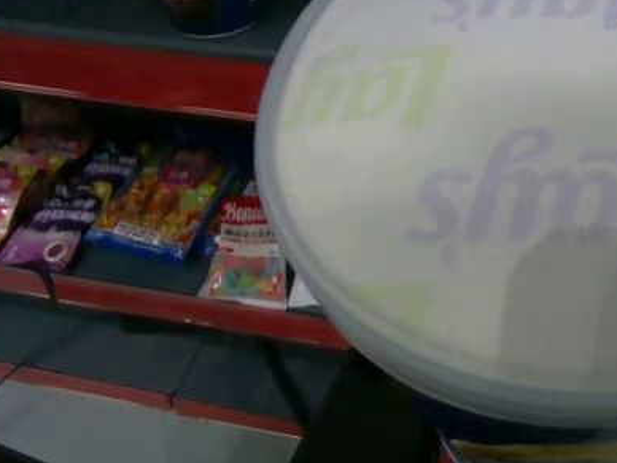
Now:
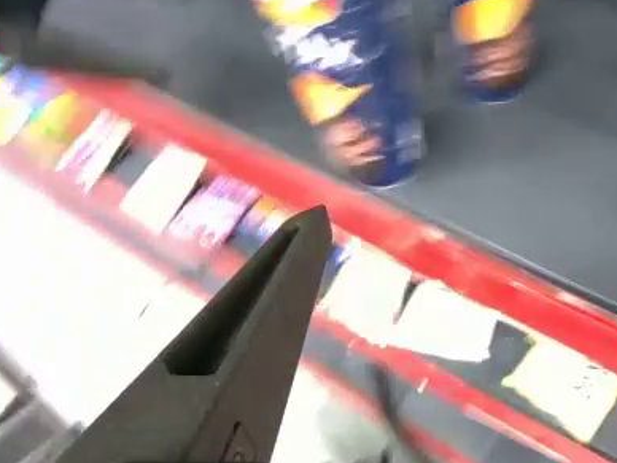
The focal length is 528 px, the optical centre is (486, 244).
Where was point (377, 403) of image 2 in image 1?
[295, 409]
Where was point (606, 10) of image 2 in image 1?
out of view
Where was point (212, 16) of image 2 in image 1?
out of view
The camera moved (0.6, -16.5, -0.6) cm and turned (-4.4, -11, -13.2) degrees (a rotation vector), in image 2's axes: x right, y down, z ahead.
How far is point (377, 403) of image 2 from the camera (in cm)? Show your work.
Match in image 1: (295, 409)
Lens distortion: small
Without the rotation = (295, 409) rotated by (4.4, 11, 13.2) degrees = (380, 325)
Shift in y = 325 - 403 = -78 px
Pixels from centre = 325 - 244 = 81 px
Depth = (focal length × move down - pixels from centre × move ahead) / shift = (528 × (-16.5) - 81 × (-0.6)) / (-78) = (-8712 - (-48.6)) / (-78) = -8663.4 / (-78) = 111.1 cm
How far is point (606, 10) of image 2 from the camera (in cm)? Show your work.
Match in image 1: out of view, so can't triangulate
Depth ≈ 49.7 cm
